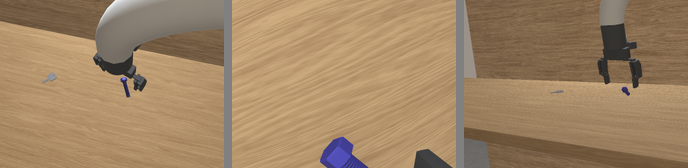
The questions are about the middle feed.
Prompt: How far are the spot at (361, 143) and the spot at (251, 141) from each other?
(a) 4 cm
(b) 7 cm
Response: (b) 7 cm

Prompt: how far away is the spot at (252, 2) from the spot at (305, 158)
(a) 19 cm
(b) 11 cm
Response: (b) 11 cm

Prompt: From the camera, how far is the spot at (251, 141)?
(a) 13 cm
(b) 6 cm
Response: (a) 13 cm

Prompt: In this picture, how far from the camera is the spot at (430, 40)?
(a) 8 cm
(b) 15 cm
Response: (b) 15 cm

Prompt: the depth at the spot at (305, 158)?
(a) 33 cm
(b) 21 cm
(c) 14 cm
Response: (c) 14 cm

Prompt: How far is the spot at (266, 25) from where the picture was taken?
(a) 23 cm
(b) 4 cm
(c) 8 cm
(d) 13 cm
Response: (d) 13 cm

